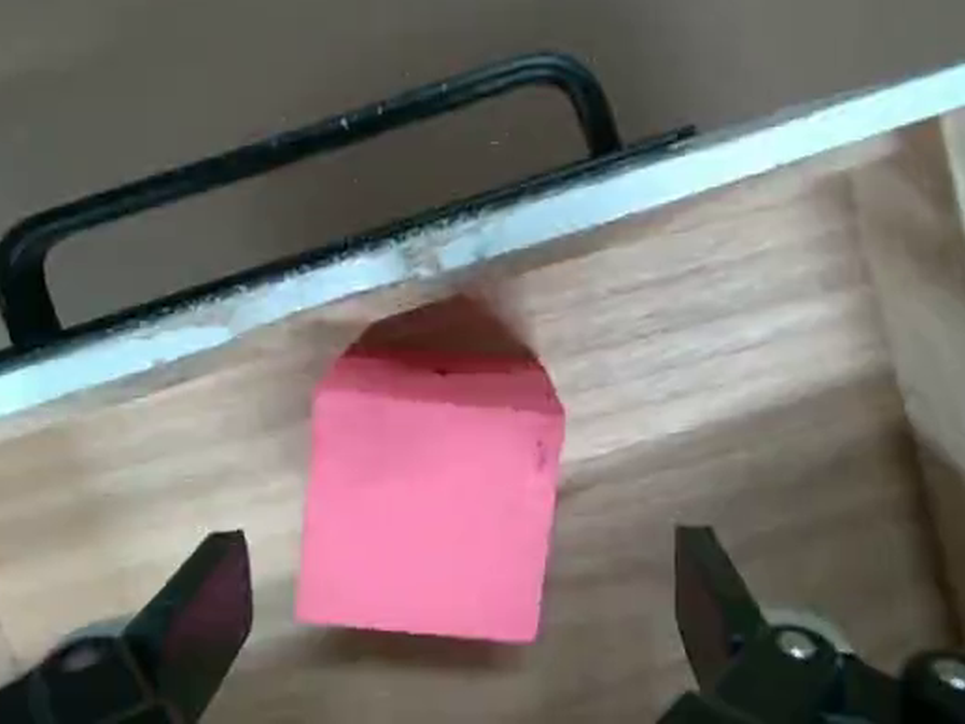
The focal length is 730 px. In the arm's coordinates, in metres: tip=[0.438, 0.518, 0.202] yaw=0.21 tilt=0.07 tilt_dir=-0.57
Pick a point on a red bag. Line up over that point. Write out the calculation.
Red bag: pixel (432, 463)
Spot straight below the gripper: (469, 496)
Offset right in the image ≈ -0.009 m
Offset up in the image ≈ 0.008 m
Image right, in the arm's axes = (cos(yaw), sin(yaw)) = (cos(0.21), sin(0.21)) = (0.978, 0.208)
Image up, in the arm's axes = (-sin(yaw), cos(yaw)) = (-0.208, 0.978)
Move = offset right · image right + offset up · image up = -0.009 · (0.978, 0.208) + 0.008 · (-0.208, 0.978) = (-0.010, 0.006) m
Goal = tip + move = (0.438, 0.518) + (-0.010, 0.006) = (0.428, 0.524) m
Length of the move = √((-0.010)² + 0.006²) = 0.012 m
Lined up already (within 0.02 m)? 0.012 < 0.02, so yes
